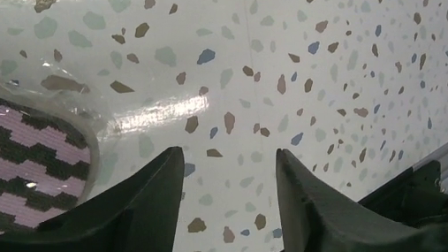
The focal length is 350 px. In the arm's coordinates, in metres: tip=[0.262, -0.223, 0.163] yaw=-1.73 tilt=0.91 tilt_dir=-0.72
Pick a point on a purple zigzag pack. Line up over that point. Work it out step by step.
Purple zigzag pack: pixel (12, 157)
Where the gripper would land: (127, 110)
Offset right in the picture ≈ -0.077 m
Offset up in the picture ≈ -0.011 m
Picture right, in the arm's axes = (cos(yaw), sin(yaw)) = (cos(-1.73), sin(-1.73)) = (-0.159, -0.987)
Picture up, in the arm's axes = (-sin(yaw), cos(yaw)) = (0.987, -0.159)
Move = offset right × picture right + offset up × picture up = -0.077 × (-0.159, -0.987) + (-0.011) × (0.987, -0.159) = (0.001, 0.078) m
Goal = tip + move = (0.262, -0.223) + (0.001, 0.078) = (0.263, -0.145) m
Length of the move = √(0.001² + 0.078²) = 0.078 m
Lined up to begin with (within 0.02 m)? 0.078 ≥ 0.02, so no
